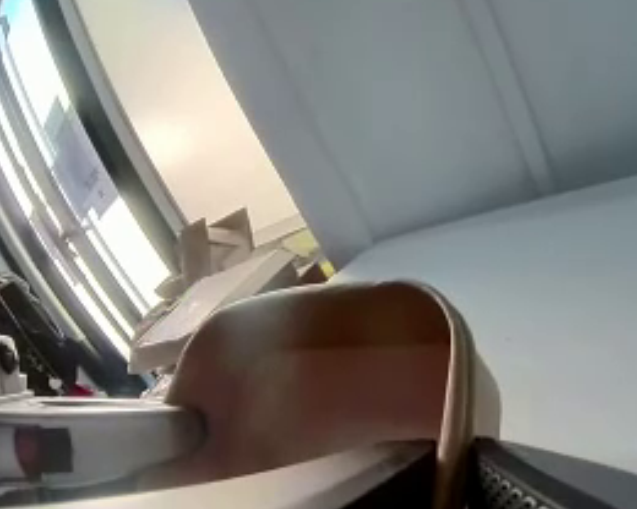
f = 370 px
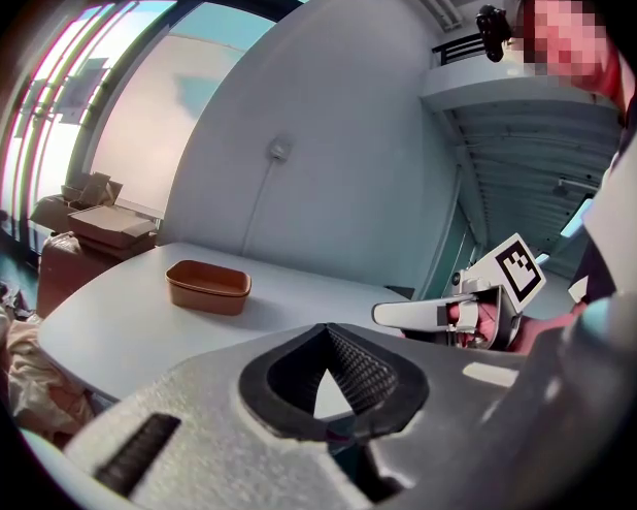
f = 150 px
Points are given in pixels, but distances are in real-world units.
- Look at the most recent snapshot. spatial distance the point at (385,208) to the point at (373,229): 18 centimeters
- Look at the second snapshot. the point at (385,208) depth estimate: 100 centimeters
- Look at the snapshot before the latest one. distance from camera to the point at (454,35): 38 centimeters
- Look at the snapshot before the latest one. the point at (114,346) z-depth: 273 centimeters
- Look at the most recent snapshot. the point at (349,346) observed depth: 8 centimeters
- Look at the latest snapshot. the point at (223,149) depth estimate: 51 centimeters
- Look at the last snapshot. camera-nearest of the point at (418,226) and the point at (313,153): the point at (313,153)
